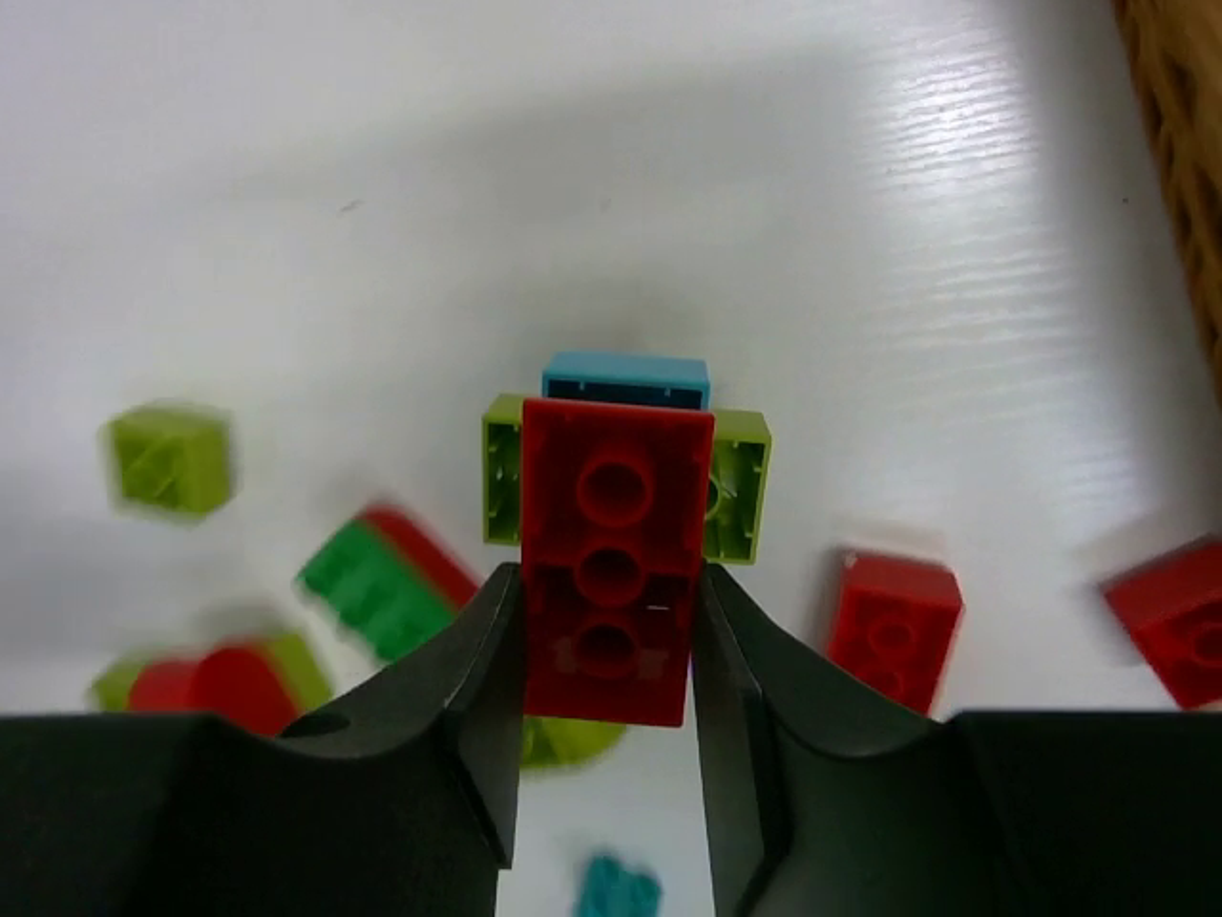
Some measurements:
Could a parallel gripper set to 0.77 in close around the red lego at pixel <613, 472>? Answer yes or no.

no

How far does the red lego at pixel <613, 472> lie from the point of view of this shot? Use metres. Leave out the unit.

0.126

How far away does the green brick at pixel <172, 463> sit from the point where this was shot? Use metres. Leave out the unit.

0.250

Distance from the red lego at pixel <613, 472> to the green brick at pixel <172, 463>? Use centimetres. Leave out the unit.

19.5

